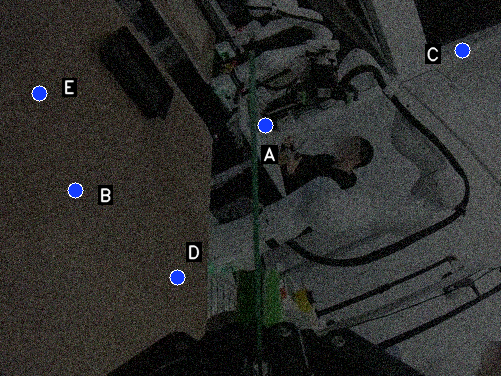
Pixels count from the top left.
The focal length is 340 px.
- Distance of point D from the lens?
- 1.6 feet
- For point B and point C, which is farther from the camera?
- point C
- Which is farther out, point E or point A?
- point A
